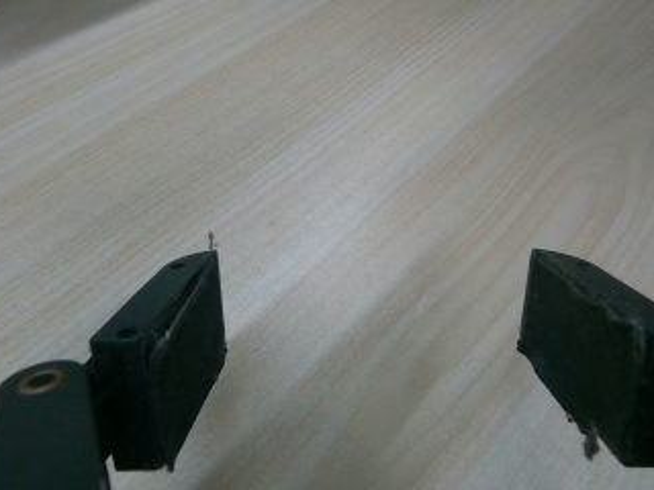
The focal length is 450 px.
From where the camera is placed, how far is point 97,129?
0.147 metres

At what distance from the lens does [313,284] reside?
13.1cm

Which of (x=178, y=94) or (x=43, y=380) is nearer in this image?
(x=43, y=380)

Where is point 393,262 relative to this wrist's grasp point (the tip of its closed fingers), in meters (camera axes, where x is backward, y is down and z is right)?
(-0.023, -0.002, 0.008)

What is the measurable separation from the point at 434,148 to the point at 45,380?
5.27 inches

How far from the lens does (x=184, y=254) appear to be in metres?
0.131

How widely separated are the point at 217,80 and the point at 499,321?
12.7cm

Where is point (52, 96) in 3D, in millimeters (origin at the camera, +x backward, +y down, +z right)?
(-151, -50, -93)

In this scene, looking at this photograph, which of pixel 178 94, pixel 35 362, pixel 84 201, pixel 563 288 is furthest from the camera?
pixel 178 94

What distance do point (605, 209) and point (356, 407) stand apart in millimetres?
113

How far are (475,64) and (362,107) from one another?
56mm

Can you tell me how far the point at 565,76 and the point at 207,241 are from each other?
16.0 cm

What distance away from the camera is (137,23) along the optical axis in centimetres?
17.0

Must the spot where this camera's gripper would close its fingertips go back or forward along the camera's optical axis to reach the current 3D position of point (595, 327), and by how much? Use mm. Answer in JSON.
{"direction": "back", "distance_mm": 41}

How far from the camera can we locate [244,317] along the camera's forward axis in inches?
4.90

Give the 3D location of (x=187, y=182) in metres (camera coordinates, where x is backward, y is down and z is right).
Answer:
(-0.142, -0.020, -0.044)

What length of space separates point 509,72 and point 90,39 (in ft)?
0.533

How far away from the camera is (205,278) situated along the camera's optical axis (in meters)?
0.082

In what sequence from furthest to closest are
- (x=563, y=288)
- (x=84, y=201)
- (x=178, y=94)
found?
1. (x=178, y=94)
2. (x=84, y=201)
3. (x=563, y=288)

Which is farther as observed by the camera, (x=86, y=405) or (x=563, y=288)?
(x=563, y=288)

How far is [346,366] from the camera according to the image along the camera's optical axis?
0.121 m

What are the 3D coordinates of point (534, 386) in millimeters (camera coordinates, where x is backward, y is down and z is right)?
(-123, 40, 59)

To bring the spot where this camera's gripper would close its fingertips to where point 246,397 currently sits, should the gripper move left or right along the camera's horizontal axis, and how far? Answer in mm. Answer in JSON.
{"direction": "left", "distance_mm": 34}

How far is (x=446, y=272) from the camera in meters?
0.137

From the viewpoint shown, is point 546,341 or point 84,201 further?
point 84,201

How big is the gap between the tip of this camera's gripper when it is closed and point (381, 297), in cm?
2.0

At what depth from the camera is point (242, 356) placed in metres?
0.120
